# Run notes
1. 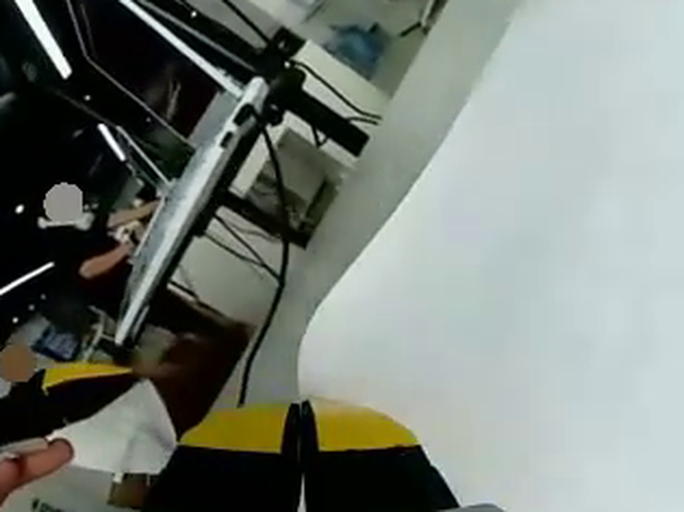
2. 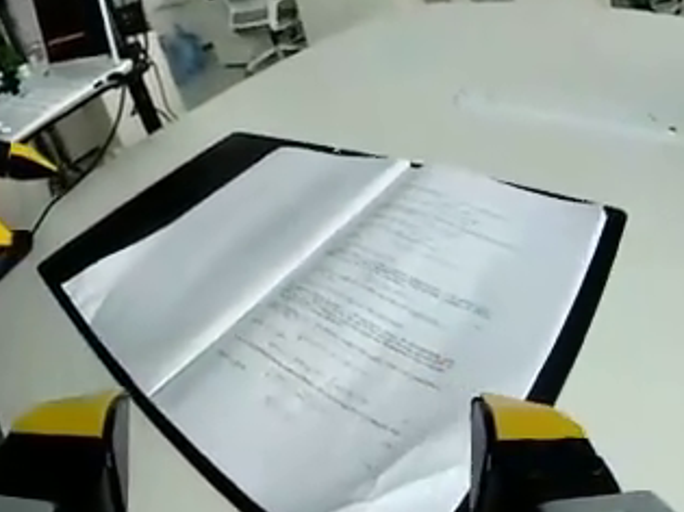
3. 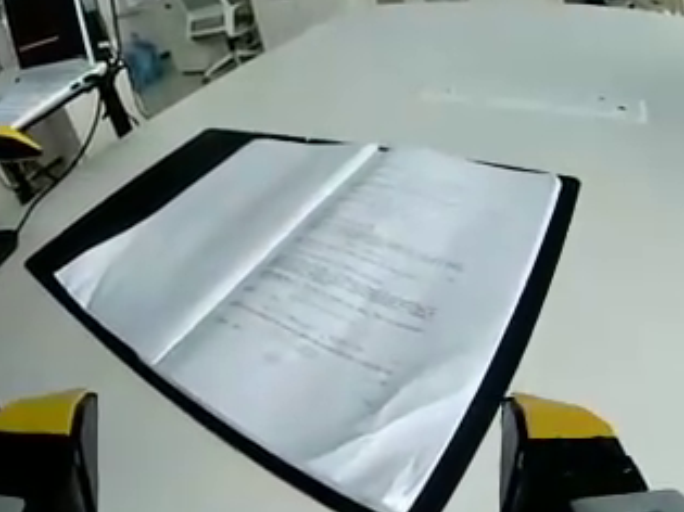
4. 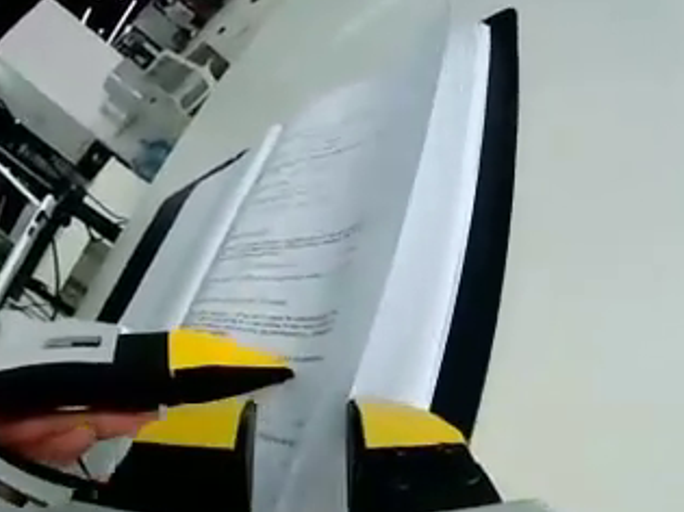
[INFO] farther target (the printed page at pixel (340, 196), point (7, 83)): Point (7, 83)
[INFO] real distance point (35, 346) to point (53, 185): 57.0 cm
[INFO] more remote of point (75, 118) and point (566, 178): Point (75, 118)
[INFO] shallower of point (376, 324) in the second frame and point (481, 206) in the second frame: Point (376, 324) in the second frame
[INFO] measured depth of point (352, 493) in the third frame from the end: 19.6 cm
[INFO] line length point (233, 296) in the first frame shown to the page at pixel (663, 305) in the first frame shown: 176.7 cm
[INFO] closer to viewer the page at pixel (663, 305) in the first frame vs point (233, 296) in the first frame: The page at pixel (663, 305) in the first frame
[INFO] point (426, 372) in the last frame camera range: 13.3 cm
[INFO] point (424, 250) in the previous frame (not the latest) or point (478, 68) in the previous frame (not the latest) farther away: Point (478, 68) in the previous frame (not the latest)
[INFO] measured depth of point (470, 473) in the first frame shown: 15.7 cm
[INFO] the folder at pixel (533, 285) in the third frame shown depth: 28.3 cm
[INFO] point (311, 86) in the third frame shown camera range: 66.6 cm
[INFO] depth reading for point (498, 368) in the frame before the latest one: 24.2 cm
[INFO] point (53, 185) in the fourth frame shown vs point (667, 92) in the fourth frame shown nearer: Point (667, 92) in the fourth frame shown
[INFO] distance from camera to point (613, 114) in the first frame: 17.7 cm
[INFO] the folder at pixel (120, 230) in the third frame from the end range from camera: 45.0 cm
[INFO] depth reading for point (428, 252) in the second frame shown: 31.7 cm
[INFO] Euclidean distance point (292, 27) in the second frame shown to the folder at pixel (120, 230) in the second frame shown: 325.8 cm
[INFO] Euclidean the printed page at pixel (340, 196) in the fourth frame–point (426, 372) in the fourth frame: 12.0 cm
